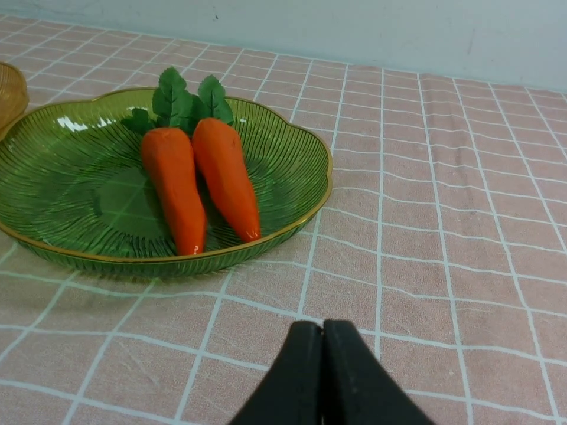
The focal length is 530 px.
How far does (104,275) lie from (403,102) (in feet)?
1.36

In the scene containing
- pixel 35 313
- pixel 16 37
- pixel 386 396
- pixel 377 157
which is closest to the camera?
pixel 386 396

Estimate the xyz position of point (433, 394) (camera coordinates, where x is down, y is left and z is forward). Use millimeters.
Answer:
(97, -80, 283)

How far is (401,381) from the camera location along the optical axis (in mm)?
289

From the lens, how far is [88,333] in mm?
301

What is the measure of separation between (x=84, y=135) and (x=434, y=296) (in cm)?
30.6

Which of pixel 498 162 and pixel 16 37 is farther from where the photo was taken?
pixel 16 37

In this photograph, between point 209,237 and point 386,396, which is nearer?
point 386,396

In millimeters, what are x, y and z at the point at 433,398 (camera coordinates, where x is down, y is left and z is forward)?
(99, -79, 281)

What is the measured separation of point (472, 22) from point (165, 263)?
1.803 feet

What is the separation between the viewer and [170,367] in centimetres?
28.6

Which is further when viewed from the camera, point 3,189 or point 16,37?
point 16,37

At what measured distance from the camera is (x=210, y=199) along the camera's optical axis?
16.13 inches

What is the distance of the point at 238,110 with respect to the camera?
47.3 centimetres

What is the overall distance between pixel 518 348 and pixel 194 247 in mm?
209

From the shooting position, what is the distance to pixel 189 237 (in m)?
0.35

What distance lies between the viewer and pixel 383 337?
1.028ft

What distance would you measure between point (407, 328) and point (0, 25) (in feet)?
2.25

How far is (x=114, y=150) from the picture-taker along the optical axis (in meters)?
0.46

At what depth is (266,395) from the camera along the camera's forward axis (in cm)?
8.5

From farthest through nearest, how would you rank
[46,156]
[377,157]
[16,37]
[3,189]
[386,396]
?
1. [16,37]
2. [377,157]
3. [46,156]
4. [3,189]
5. [386,396]

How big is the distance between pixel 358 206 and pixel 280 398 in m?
0.35

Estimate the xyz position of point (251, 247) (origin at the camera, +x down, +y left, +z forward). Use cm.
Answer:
(2.2, 2.0, 32.7)
